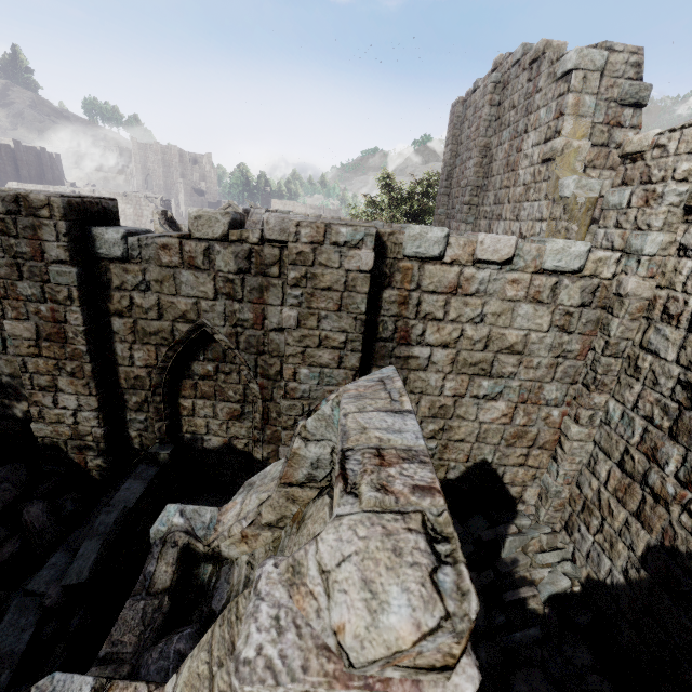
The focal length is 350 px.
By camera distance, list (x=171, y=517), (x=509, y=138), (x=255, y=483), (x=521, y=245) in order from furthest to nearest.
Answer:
(x=509, y=138) > (x=521, y=245) > (x=255, y=483) > (x=171, y=517)

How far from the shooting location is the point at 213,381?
6.73 metres

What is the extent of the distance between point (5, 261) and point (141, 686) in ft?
22.3

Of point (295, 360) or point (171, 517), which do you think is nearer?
point (171, 517)

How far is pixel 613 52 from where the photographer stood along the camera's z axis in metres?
8.01

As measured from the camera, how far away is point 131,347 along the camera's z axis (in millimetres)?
6238

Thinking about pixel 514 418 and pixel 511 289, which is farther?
pixel 514 418

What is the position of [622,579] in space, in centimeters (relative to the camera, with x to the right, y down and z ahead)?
(430, 363, 539)

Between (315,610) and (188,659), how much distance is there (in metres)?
0.55

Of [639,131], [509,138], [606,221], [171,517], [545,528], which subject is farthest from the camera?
[509,138]

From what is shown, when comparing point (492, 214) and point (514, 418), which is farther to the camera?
point (492, 214)

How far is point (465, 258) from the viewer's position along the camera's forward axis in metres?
5.56

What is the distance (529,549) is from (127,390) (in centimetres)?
824

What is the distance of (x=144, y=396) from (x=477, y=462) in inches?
261

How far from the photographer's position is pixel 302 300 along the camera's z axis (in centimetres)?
550

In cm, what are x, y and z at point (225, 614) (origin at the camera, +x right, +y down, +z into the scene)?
(-31, 70, 90)

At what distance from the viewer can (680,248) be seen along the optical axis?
4.96m

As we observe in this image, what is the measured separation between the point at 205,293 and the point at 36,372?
3.35 m

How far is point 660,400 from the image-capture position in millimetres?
5047

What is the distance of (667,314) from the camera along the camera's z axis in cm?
506

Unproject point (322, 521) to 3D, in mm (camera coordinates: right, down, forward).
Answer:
(-100, 753, 1482)

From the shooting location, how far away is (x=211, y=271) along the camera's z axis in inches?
225

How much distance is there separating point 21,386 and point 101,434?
182 cm
